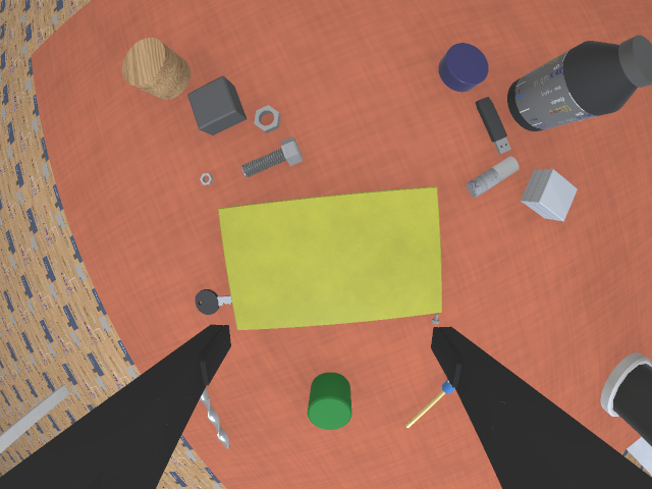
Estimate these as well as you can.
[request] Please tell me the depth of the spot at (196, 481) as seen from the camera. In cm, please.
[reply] 147.4 cm
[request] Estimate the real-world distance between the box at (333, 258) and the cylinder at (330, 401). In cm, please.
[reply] 11.9 cm
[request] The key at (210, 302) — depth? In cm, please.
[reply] 28.5 cm
